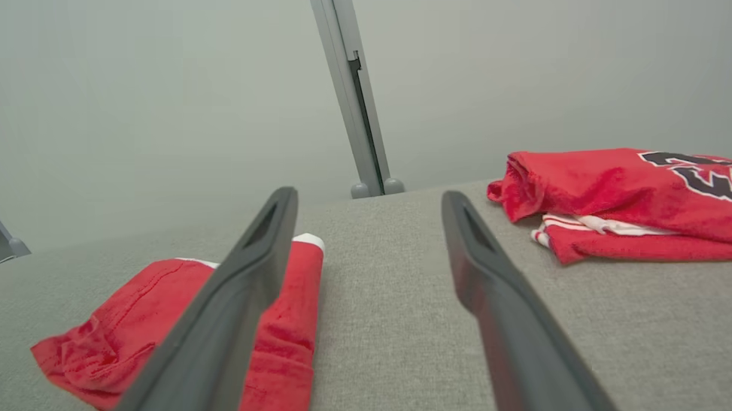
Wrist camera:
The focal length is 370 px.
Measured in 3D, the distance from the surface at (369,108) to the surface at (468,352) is 0.531 meters.
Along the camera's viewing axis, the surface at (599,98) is 0.622 meters out.
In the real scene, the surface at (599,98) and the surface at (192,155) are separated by 0.801 meters, point to point.
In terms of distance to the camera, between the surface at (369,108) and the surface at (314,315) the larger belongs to the surface at (369,108).
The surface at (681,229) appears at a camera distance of 0.268 meters.
